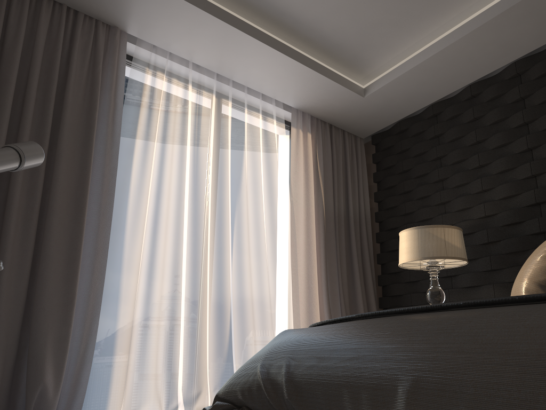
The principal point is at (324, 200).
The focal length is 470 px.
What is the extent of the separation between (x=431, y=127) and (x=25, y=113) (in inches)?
117

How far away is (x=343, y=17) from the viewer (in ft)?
10.8

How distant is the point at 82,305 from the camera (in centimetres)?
250

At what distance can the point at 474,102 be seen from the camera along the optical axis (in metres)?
3.78

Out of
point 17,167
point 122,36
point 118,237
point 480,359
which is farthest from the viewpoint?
point 122,36

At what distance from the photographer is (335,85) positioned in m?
3.79

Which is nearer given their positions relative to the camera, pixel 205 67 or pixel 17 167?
pixel 17 167

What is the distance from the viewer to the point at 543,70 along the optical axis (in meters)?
3.28

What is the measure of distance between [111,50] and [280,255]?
1862mm

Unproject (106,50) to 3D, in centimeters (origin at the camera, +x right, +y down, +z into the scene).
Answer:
(-141, -97, 303)

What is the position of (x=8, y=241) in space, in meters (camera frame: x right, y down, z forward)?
(-1.54, 0.20, 2.29)

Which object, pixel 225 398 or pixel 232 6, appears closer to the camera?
pixel 225 398

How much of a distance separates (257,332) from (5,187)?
1852 millimetres

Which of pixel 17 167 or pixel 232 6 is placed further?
pixel 232 6

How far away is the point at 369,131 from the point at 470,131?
1.15 metres

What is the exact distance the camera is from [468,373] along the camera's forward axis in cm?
90

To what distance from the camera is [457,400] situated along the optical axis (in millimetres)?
895

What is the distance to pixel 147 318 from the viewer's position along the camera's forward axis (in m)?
2.86

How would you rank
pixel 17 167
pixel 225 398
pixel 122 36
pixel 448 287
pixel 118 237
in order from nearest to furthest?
1. pixel 225 398
2. pixel 17 167
3. pixel 118 237
4. pixel 122 36
5. pixel 448 287

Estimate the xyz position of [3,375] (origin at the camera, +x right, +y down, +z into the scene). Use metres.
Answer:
(-1.47, 0.80, 2.15)

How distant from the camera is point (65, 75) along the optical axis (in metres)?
2.80

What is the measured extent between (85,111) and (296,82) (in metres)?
1.59

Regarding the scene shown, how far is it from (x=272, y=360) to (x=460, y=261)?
1923mm
